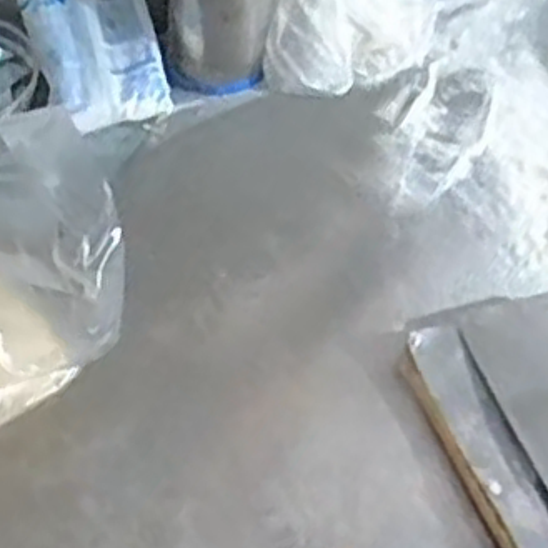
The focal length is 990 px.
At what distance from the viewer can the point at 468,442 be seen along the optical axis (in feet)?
2.180

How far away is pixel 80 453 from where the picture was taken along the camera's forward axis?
637 mm

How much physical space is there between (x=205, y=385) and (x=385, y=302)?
16.3 cm

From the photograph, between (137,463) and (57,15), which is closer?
(137,463)

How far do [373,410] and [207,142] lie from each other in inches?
11.41

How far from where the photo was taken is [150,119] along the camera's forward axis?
859 millimetres

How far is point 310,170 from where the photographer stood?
85.5 cm

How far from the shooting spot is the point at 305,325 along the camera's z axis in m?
0.731

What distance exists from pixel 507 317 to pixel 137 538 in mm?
319

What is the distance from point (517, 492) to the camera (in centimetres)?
64.0

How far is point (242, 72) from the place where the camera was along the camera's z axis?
2.985 ft

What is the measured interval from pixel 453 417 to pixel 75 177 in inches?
11.67

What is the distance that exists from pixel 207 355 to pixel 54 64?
306mm

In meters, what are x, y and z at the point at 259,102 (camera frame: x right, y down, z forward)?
(-0.015, -0.154, 0.915)

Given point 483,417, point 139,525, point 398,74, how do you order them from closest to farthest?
point 139,525 < point 483,417 < point 398,74

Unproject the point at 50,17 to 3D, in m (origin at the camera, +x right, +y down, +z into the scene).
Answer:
(-0.192, -0.219, 0.853)

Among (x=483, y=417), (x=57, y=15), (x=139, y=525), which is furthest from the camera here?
(x=57, y=15)

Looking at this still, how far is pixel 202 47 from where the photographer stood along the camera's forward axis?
888 millimetres

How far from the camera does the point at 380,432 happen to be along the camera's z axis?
0.681 metres

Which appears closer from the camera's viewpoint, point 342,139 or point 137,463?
point 137,463

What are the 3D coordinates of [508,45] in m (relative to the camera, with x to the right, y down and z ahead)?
(0.221, -0.215, 1.002)

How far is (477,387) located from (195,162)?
0.297m

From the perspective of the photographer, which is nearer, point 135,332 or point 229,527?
point 229,527
